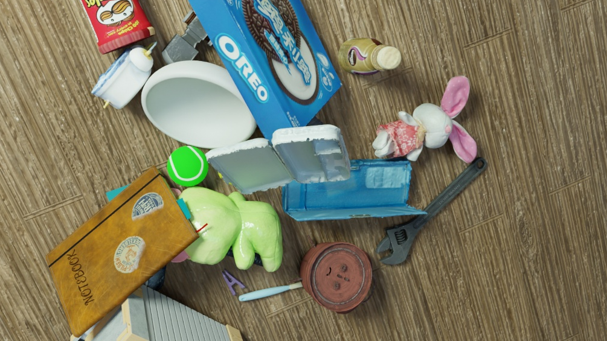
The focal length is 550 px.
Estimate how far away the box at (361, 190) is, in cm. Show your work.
Endpoints: (281, 192), (410, 185)
Physical span ≈ 21.9 cm
Apparent span = √((410 - 281)² + (192 - 185)²) = 129 px
Distance = focal length · physical span / apparent span = 550 · 21.9 / 129 = 93.4 cm
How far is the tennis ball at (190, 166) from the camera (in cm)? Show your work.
Endpoints: (166, 166), (208, 166)
Physical span ≈ 6.9 cm
Apparent span = 208 - 166 = 42 px
Distance = focal length · physical span / apparent span = 550 · 6.9 / 42 = 90.4 cm
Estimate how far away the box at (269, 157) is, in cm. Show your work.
Endpoints: (209, 163), (345, 143)
Physical span ≈ 20.2 cm
Apparent span = √((345 - 209)² + (163 - 143)²) = 137 px
Distance = focal length · physical span / apparent span = 550 · 20.2 / 137 = 81.1 cm
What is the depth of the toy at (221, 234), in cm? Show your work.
Endpoints: (173, 260), (282, 259)
Physical span ≈ 17.4 cm
Apparent span = √((282 - 173)² + (260 - 259)²) = 109 px
Distance = focal length · physical span / apparent span = 550 · 17.4 / 109 = 87.8 cm
